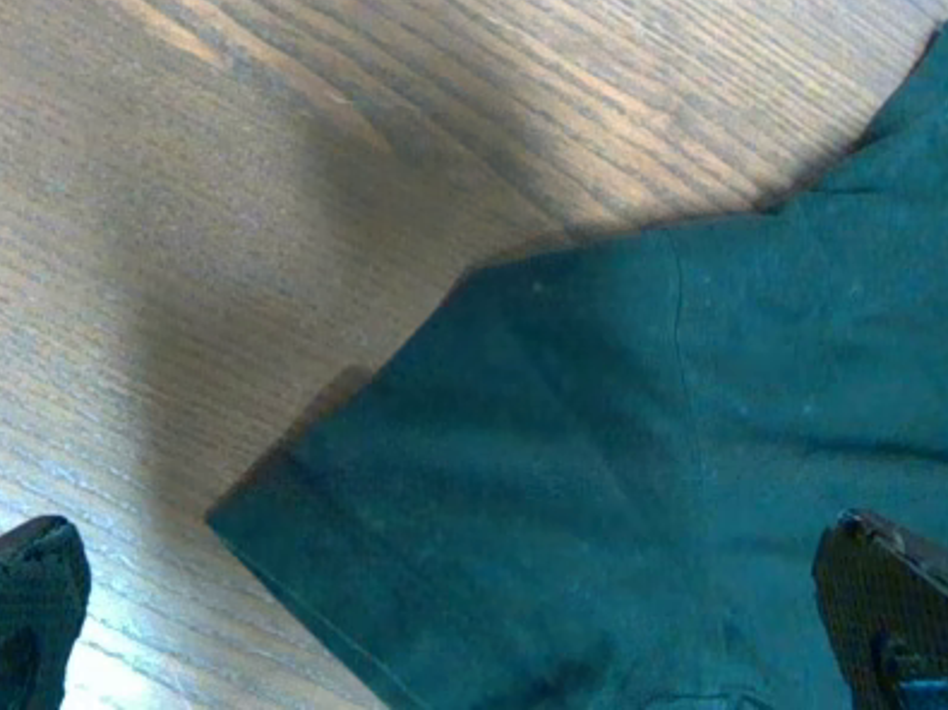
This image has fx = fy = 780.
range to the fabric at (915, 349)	316 mm
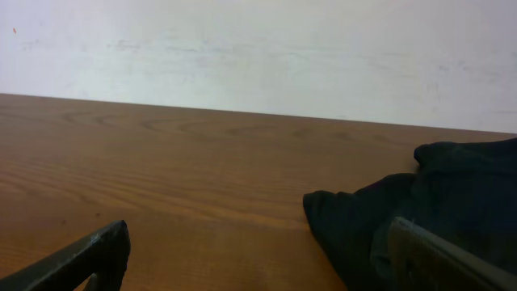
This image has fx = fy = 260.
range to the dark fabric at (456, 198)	299 mm
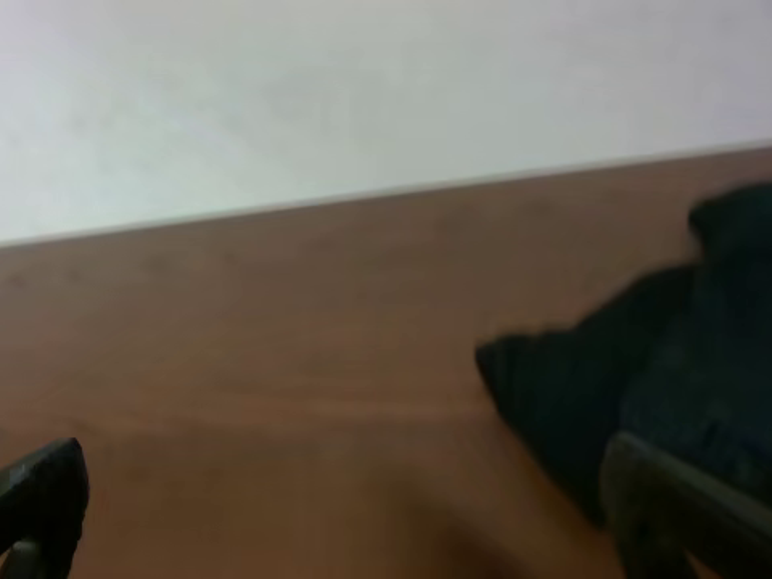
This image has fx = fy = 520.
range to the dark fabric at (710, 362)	303 mm
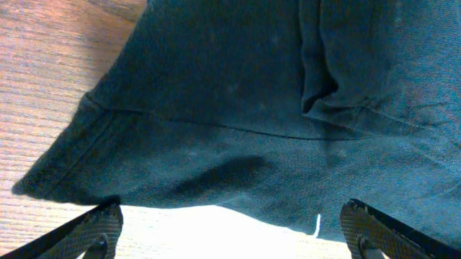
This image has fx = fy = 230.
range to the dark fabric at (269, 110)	111 mm
